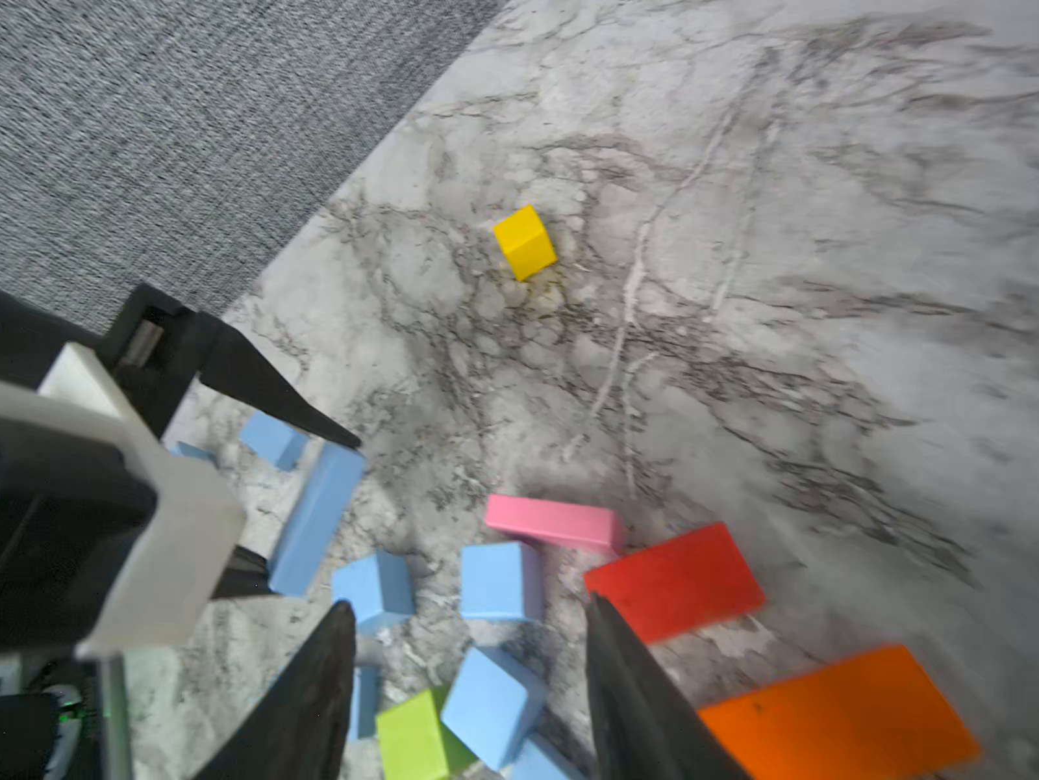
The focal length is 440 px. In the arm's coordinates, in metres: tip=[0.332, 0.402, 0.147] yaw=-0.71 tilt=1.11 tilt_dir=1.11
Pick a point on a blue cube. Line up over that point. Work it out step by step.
Blue cube: pixel (490, 702)
Where the gripper would land: (601, 660)
Error right in the picture ≈ -0.042 m
Error up in the picture ≈ -0.015 m
Picture right, in the arm's axes = (cos(yaw), sin(yaw)) = (cos(-0.71), sin(-0.71)) = (0.758, -0.652)
Picture up, in the arm's axes = (-sin(yaw), cos(yaw)) = (0.652, 0.758)
Move = error right × picture right + error up × picture up = -0.042 × (0.758, -0.652) + (-0.015) × (0.652, 0.758) = (-0.042, 0.016) m
Goal = tip + move = (0.332, 0.402) + (-0.042, 0.016) = (0.290, 0.418) m
Distance to move = √((-0.042)² + 0.016²) = 0.045 m
Lined up already (within 0.02 m)? 0.045 ≥ 0.02, so no
